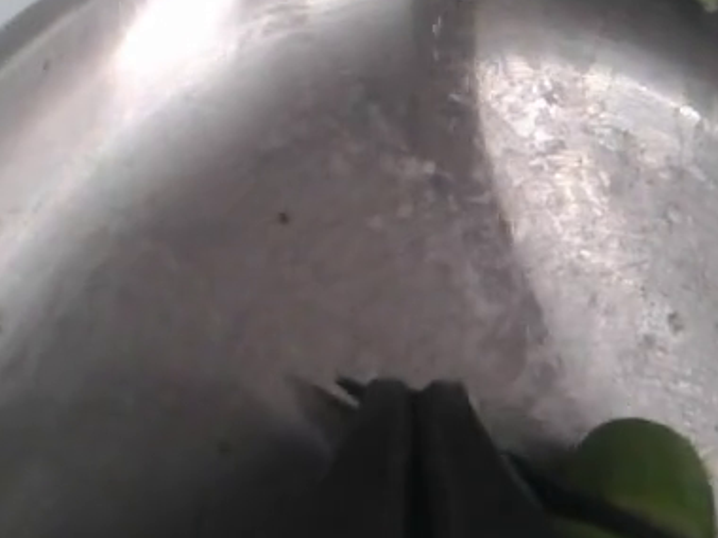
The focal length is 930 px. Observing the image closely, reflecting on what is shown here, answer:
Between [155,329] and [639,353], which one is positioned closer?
[155,329]

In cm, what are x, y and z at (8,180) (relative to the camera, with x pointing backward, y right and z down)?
(-11.0, -4.0, -1.0)

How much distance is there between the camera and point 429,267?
0.145 m

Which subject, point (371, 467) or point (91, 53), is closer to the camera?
point (371, 467)

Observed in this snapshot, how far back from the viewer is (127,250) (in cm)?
12.0

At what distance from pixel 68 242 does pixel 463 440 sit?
0.054 m

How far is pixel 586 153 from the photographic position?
16.9 centimetres

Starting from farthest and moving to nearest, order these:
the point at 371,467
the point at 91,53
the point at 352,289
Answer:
the point at 352,289 → the point at 91,53 → the point at 371,467

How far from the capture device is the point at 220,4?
129mm

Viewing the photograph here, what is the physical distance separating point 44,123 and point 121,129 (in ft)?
0.034

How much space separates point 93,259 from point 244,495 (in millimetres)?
35

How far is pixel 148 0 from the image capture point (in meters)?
0.120

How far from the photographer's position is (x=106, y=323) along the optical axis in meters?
0.117

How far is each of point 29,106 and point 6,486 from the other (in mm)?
43

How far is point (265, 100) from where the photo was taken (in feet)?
0.444

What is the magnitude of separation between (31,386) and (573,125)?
105 millimetres

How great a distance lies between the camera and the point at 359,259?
0.457 ft

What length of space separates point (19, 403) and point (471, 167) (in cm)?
8.0

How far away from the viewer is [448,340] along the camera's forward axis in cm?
14.3

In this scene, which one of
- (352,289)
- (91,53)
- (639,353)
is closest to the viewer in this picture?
(91,53)

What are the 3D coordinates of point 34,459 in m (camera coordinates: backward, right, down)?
(-0.110, -0.037, 0.021)

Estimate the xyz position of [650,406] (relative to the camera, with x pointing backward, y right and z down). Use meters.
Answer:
(-0.159, 0.050, 0.023)

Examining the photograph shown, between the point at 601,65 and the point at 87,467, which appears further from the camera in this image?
the point at 601,65
